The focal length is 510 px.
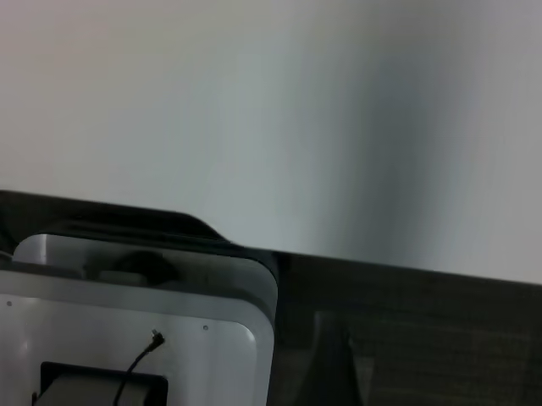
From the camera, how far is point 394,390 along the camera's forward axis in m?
1.44

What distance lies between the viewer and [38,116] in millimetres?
445

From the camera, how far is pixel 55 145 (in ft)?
1.48

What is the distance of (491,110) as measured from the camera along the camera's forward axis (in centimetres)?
42.5

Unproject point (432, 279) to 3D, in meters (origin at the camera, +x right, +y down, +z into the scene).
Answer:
(0.432, 0.188, 1.348)

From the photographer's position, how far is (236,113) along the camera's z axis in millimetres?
436

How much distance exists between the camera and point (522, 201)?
0.44m

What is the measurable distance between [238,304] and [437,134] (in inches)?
17.49

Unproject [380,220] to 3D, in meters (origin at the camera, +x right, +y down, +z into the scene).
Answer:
(0.101, 0.011, 0.454)

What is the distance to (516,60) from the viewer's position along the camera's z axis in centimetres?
41.4

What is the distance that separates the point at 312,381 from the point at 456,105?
382mm

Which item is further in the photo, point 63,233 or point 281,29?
point 63,233

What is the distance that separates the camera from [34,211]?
1.13m

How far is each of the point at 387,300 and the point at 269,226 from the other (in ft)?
3.25

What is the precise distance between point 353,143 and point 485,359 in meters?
1.18

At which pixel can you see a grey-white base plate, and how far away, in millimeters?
[170, 331], 784 millimeters

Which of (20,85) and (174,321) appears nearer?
(20,85)

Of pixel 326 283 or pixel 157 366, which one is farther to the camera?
pixel 326 283
